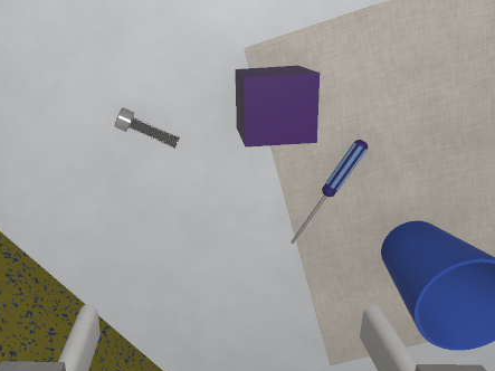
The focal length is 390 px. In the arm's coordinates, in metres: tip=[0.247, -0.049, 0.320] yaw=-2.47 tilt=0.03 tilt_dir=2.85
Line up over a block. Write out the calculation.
Block: at (277, 105)
Going straight down, the gripper lands at: (204, 133)
Offset right in the picture ≈ 0.051 m
Offset up in the picture ≈ 0.036 m
Picture right, in the arm's axes = (cos(yaw), sin(yaw)) = (cos(-2.47), sin(-2.47)) = (-0.783, -0.622)
Picture up, in the arm's axes = (-sin(yaw), cos(yaw)) = (0.622, -0.783)
Move = offset right × picture right + offset up × picture up = 0.051 × (-0.783, -0.622) + 0.036 × (0.622, -0.783) = (-0.018, -0.060) m
Goal = tip + move = (0.247, -0.049) + (-0.018, -0.060) = (0.229, -0.109) m
Distance to move = √((-0.018)² + (-0.060)²) = 0.063 m
Lined up already (within 0.02 m)? 0.063 ≥ 0.02, so no
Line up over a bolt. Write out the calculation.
Bolt: at (146, 129)
Going straight down, the gripper lands at: (204, 133)
Offset right in the picture ≈ -0.051 m
Offset up in the picture ≈ 0.008 m
Picture right, in the arm's axes = (cos(yaw), sin(yaw)) = (cos(-2.47), sin(-2.47)) = (-0.783, -0.622)
Picture up, in the arm's axes = (-sin(yaw), cos(yaw)) = (0.622, -0.783)
Move = offset right × picture right + offset up × picture up = -0.051 × (-0.783, -0.622) + 0.008 × (0.622, -0.783) = (0.045, 0.025) m
Goal = tip + move = (0.247, -0.049) + (0.045, 0.025) = (0.292, -0.024) m
Distance to move = √(0.045² + 0.025²) = 0.051 m
Lined up already (within 0.02 m)? 0.051 ≥ 0.02, so no
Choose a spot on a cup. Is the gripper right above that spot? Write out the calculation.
Cup: at (458, 294)
Going straight down, the gripper lands at: (204, 133)
Offset right in the picture ≈ 0.231 m
Offset up in the picture ≈ -0.144 m
Picture right, in the arm's axes = (cos(yaw), sin(yaw)) = (cos(-2.47), sin(-2.47)) = (-0.783, -0.622)
Picture up, in the arm's axes = (-sin(yaw), cos(yaw)) = (0.622, -0.783)
Move = offset right × picture right + offset up × picture up = 0.231 × (-0.783, -0.622) + (-0.144) × (0.622, -0.783) = (-0.270, -0.031) m
Goal = tip + move = (0.247, -0.049) + (-0.270, -0.031) = (-0.023, -0.080) m
Distance to move = √((-0.270)² + (-0.031)²) = 0.272 m
Lined up (within 0.02 m)? 0.272 ≥ 0.02, so no
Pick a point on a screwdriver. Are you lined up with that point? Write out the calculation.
Screwdriver: at (339, 177)
Going straight down, the gripper lands at: (204, 133)
Offset right in the picture ≈ 0.121 m
Offset up in the picture ≈ -0.039 m
Picture right, in the arm's axes = (cos(yaw), sin(yaw)) = (cos(-2.47), sin(-2.47)) = (-0.783, -0.622)
Picture up, in the arm's axes = (-sin(yaw), cos(yaw)) = (0.622, -0.783)
Move = offset right × picture right + offset up × picture up = 0.121 × (-0.783, -0.622) + (-0.039) × (0.622, -0.783) = (-0.119, -0.045) m
Goal = tip + move = (0.247, -0.049) + (-0.119, -0.045) = (0.128, -0.094) m
Distance to move = √((-0.119)² + (-0.045)²) = 0.127 m
Lined up (within 0.02 m)? 0.127 ≥ 0.02, so no
